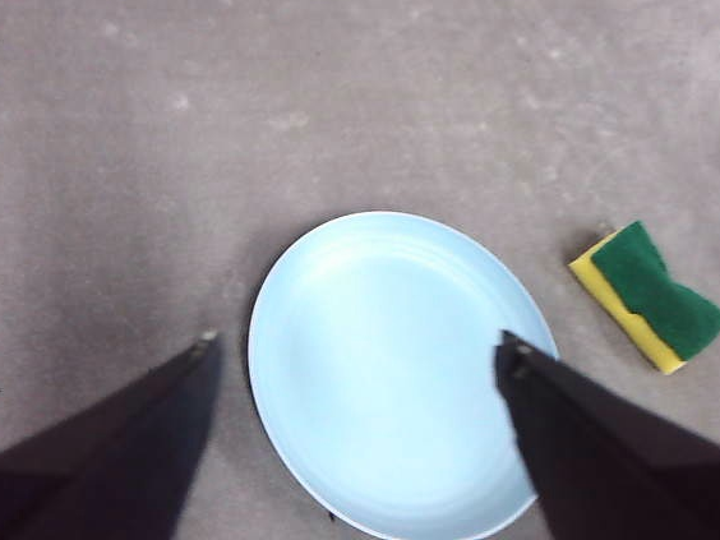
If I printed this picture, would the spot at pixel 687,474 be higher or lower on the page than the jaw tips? lower
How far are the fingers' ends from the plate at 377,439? approx. 23.4 cm
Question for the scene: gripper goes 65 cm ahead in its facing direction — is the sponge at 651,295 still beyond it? no
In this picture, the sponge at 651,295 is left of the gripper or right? right
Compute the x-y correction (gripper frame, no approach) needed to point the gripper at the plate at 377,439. 0.8 cm to the right; 16.0 cm down
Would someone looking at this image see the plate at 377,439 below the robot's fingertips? yes
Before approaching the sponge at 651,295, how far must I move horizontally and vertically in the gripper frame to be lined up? 20.9 cm to the right; 11.8 cm down
